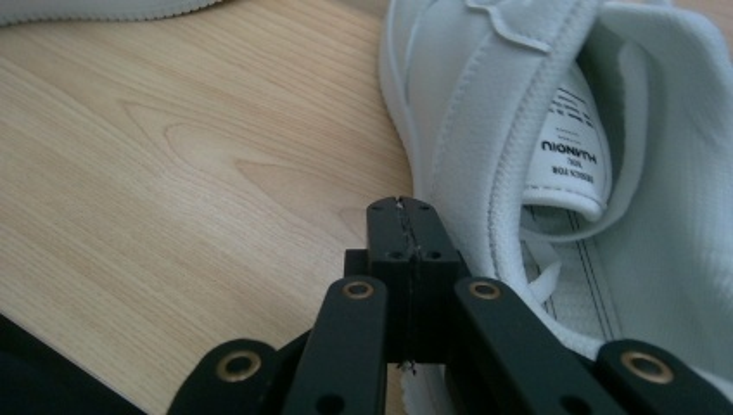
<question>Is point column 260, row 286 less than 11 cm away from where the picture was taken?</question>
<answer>No.</answer>
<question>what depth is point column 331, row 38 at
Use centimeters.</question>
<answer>About 24.1 cm.</answer>
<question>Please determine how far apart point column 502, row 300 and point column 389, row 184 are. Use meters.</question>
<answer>About 0.127 m.</answer>
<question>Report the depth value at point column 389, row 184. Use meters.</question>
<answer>About 0.191 m.</answer>
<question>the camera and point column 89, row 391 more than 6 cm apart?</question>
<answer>Yes.</answer>
